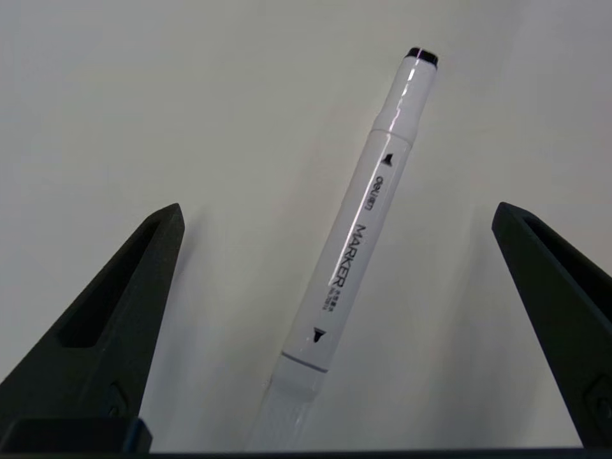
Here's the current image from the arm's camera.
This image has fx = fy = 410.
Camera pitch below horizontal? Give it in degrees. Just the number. 79
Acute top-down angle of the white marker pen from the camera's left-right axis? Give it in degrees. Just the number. 68
